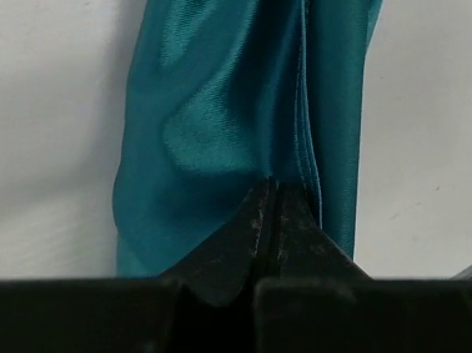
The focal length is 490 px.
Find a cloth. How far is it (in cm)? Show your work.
Position in the image: (245, 82)
Edges: (140, 30), (363, 67)
Apparent size = √((363 − 140)² + (67 − 30)²) = 226 px
Real size ≈ 6.9 cm
Distance = focal length × real size ÷ apparent size = 490 × 6.9 ÷ 226 = 15.0 cm
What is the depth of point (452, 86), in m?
0.24
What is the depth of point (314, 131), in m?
0.14
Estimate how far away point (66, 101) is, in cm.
15.3
